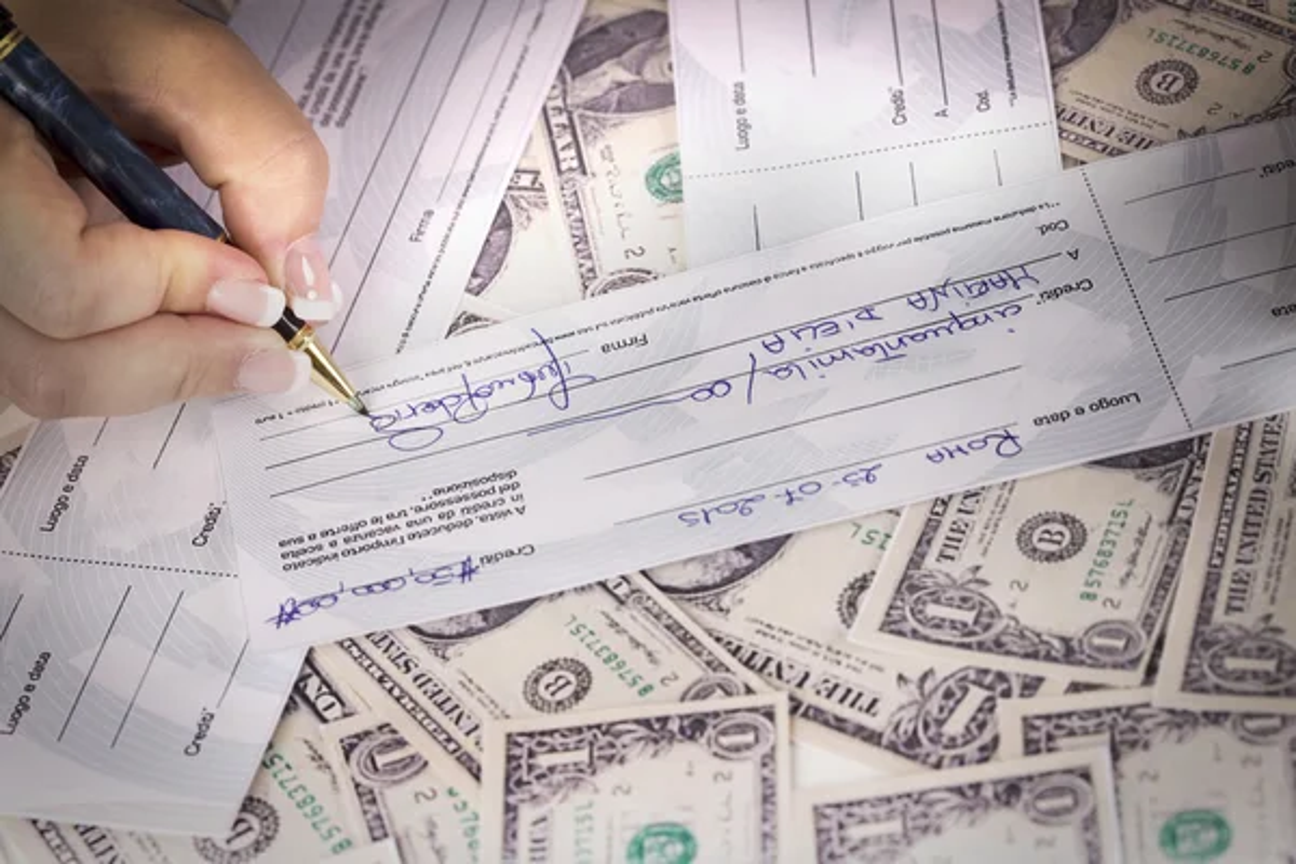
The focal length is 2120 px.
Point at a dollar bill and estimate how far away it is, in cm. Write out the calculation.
Position in the image: (536, 666)
Opposite edges: (329, 670), (722, 649)
Size in pixels = √((722 − 329)² + (670 − 649)²) = 394 px
True size ≈ 9.0 cm
Distance = focal length × true size / size in pixels = 2120 × 9.0 / 394 = 48.4 cm
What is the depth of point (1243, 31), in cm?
53.8
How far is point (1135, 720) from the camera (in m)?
0.46
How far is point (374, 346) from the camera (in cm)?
52.5
